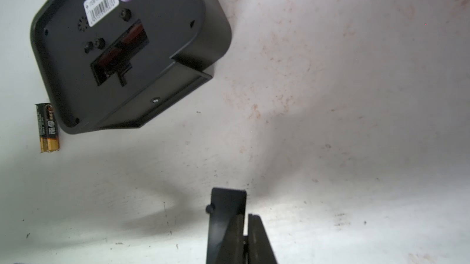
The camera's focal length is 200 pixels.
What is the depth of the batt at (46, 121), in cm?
20.0
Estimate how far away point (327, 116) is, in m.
0.127
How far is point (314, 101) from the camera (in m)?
0.129
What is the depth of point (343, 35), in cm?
12.2
